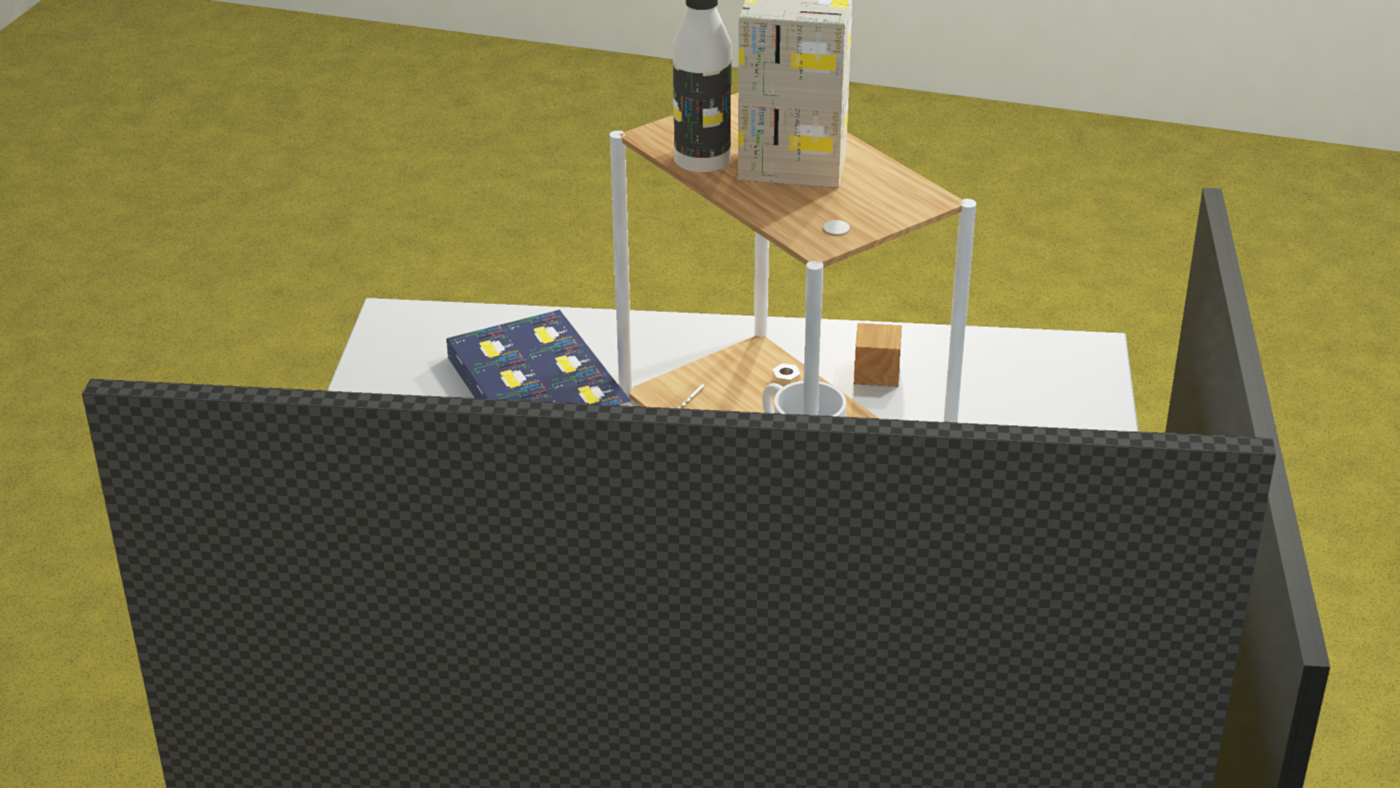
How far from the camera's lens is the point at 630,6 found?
471.4 cm

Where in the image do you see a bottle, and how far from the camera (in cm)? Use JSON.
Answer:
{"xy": [702, 89], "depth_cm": 192.5}

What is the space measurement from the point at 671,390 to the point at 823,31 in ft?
1.633

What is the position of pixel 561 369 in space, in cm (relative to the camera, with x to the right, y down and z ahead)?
(-14.8, -2.6, 221.1)

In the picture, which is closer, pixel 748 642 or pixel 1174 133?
pixel 748 642

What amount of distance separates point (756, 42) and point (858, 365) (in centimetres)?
46.0

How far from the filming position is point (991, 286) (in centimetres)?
394.9

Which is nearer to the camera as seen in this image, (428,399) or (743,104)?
(428,399)

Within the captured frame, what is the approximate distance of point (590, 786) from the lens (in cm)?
174.7

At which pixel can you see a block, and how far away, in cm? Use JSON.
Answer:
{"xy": [877, 354], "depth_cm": 220.5}

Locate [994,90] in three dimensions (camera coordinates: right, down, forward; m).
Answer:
(0.649, -0.668, 4.570)

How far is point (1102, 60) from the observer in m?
4.458

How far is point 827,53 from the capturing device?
1.870 m

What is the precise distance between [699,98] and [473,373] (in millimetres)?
445

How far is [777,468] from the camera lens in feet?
5.041

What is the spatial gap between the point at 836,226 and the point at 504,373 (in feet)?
1.570

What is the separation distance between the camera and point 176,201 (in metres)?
4.231

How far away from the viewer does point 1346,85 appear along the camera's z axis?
14.215 ft

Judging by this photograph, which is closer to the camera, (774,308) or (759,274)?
(759,274)
